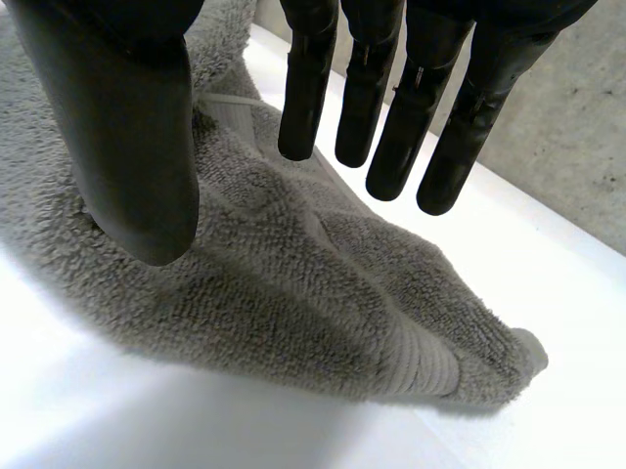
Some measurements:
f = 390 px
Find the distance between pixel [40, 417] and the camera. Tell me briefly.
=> That's 16.5cm.
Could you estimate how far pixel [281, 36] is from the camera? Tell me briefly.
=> It's about 85.0cm away.
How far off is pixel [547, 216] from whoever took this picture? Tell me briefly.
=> Pixel [547, 216] sits about 54.6cm away.
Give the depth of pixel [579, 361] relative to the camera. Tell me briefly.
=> I'd say 30.6cm.
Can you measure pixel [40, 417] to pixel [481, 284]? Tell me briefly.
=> Around 33.9cm.
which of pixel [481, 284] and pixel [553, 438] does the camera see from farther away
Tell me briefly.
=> Pixel [481, 284] is farther.
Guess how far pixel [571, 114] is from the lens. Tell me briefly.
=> 54.9cm or so.
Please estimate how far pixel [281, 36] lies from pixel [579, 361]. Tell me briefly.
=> ~81.3cm
